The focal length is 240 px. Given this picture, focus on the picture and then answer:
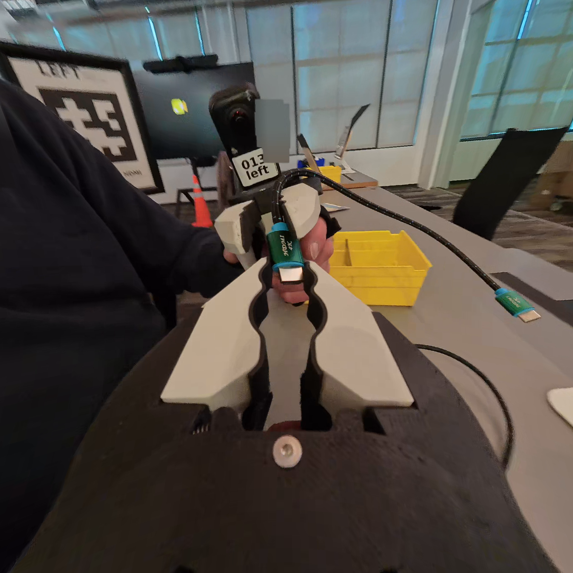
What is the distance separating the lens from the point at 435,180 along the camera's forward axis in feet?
15.648

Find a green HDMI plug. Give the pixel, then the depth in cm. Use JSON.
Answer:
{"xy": [284, 249], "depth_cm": 13.6}

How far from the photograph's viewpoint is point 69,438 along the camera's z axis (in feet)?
0.695

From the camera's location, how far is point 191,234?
1.383 ft

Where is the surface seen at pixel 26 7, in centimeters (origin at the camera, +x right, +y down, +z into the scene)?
(-344.4, -369.3, 318.3)

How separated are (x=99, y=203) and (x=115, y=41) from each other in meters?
5.812

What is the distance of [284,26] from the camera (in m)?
3.870

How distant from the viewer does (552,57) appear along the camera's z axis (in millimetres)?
3850

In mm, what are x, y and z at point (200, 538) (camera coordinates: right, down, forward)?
(-14, 41, 39)

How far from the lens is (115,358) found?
27.0cm

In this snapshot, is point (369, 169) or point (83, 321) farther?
point (369, 169)

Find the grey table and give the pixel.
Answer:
(467, 354)

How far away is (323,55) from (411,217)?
4.666 meters

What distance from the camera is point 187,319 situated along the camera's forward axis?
89 millimetres

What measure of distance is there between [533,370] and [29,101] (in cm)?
76.0

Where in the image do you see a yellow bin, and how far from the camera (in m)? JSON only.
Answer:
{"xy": [381, 279], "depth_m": 0.483}

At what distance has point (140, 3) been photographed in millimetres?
3227

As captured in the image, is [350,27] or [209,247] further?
[350,27]

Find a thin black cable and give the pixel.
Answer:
[500,399]

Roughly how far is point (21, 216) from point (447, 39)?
19.878 feet

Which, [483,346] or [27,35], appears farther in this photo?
[27,35]
